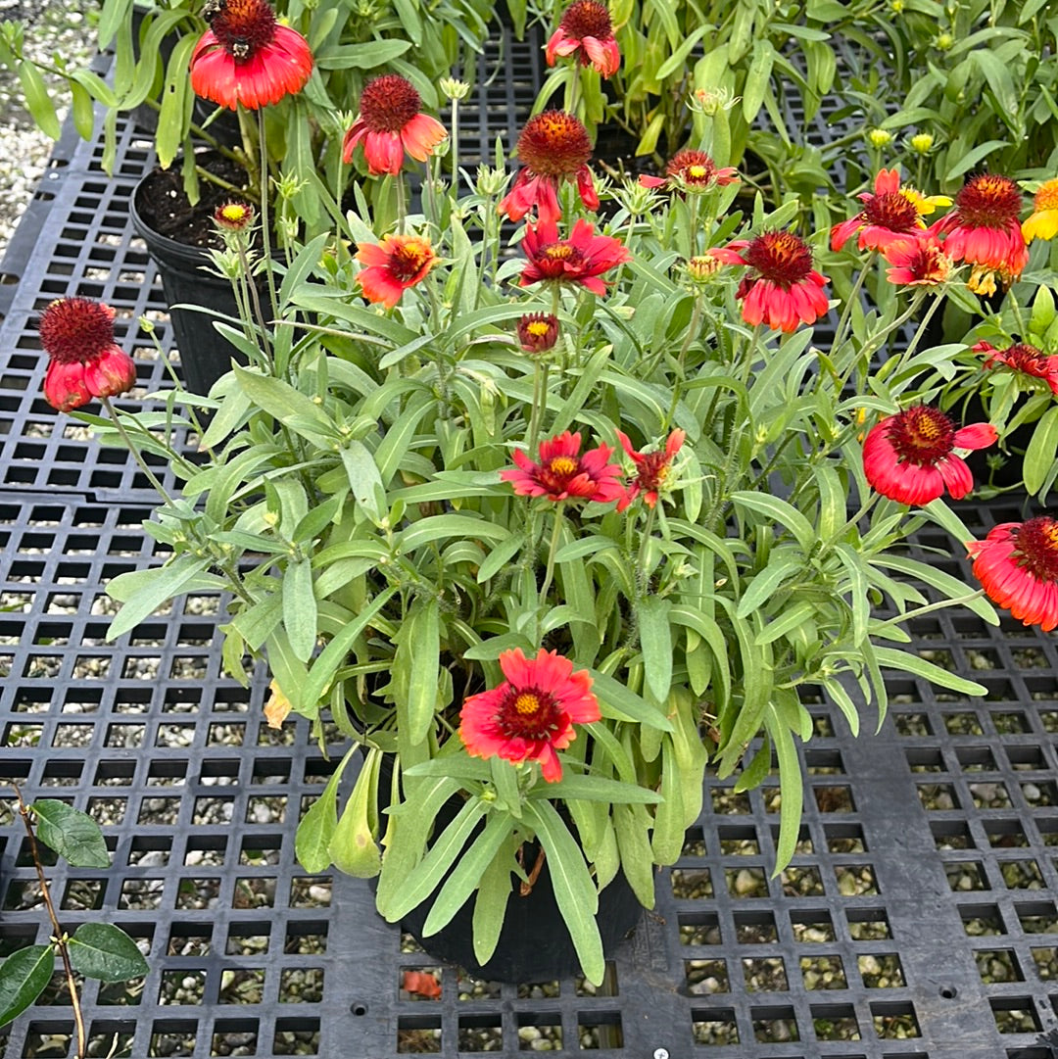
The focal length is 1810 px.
In this image, the depth of the dark red flower center near x=553, y=144 is roughly 36.5 inches.
Of the pair the black plastic nursery pot near x=191, y=291 and the lance-shaped green leaf near x=106, y=953, the one farther out is the black plastic nursery pot.
The depth at the yellow and red flower near x=530, y=711 is 32.2 inches.
